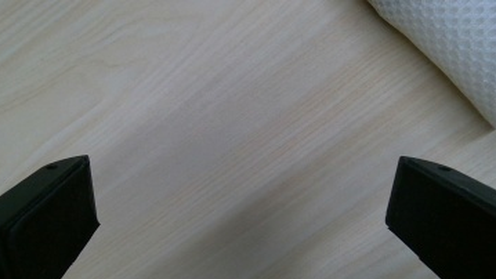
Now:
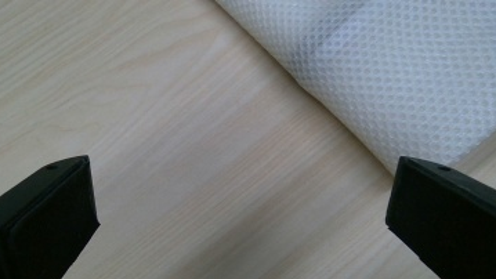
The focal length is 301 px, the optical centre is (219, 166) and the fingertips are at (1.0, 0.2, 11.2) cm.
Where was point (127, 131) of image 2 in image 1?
[177, 68]
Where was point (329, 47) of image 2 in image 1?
out of view
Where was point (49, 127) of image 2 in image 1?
[93, 63]
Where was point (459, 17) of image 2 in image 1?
out of view
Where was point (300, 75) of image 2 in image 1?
[380, 3]
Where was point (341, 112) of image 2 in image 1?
[429, 50]
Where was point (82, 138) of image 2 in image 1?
[128, 75]
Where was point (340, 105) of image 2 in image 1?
[427, 42]
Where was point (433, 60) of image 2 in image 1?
out of view
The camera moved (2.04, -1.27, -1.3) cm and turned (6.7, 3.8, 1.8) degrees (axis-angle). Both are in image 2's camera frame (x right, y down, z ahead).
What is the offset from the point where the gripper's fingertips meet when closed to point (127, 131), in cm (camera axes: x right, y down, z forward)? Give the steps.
In image 1: (177, 68)
Lens distortion: small
Without the rotation = (177, 68) rotated by (-6.7, -3.8, -1.8) degrees = (156, 106)
Disparity in x = 156 - 127 = 29 px
Pixels from centre = 156 - 219 = -63 px
Depth = (focal length * move right - pixels from centre * move ahead) / disparity = (301 * 2.04 - (-63) * (-1.3)) / 29 = (614.04 - 81.9) / 29 = 532.14 / 29 = 18.3 cm
Right of the camera = (x - centre x) * depth / focal length = (127 - 219) * 18.3 / 301 = -5.6 cm
Down from the camera = (y - centre y) * depth / focal length = (131 - 166) * 18.3 / 301 = -2.1 cm
From the fingertips = (right, down, depth) - fingertips = (-5.6, -2.1, 18.3) - (1.0, 0.2, 11.2) = (-6.6, -2.3, 7.1) cm
If I closed now, would that point be between the fingertips? no
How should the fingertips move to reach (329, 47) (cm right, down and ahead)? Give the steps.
In image 1: out of view, so can't triangulate
Estimated depth: about 15.8 cm
Right of the camera = (x - centre x) * depth / focal length = (329 - 219) * 15.8 / 301 = 5.8 cm
Down from the camera = (y - centre y) * depth / focal length = (47 - 166) * 15.8 / 301 = -6.2 cm
From the fingertips = (right, down, depth) - fingertips = (5.8, -6.2, 15.8) - (1.0, 0.2, 11.2) = (4.8, -6.4, 4.6) cm
If I closed now, would that point be between the fingertips? no
